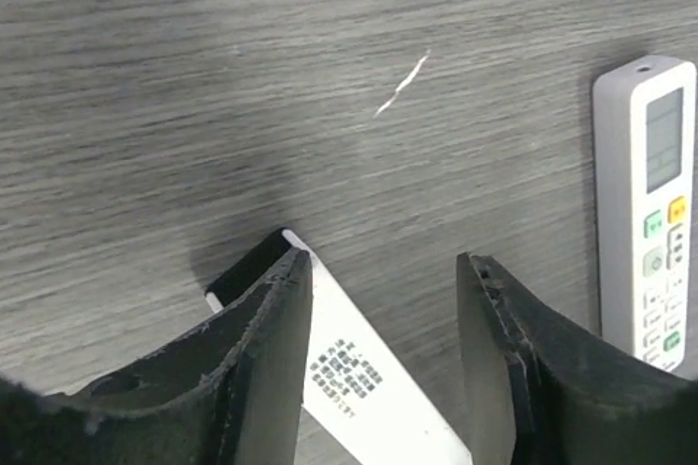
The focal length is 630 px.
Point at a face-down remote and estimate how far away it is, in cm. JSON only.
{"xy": [371, 403], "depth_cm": 18.6}
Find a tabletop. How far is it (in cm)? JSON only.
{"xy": [80, 54], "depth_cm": 14.0}
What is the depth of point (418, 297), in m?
0.218
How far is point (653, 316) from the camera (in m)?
0.265
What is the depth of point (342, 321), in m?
0.174
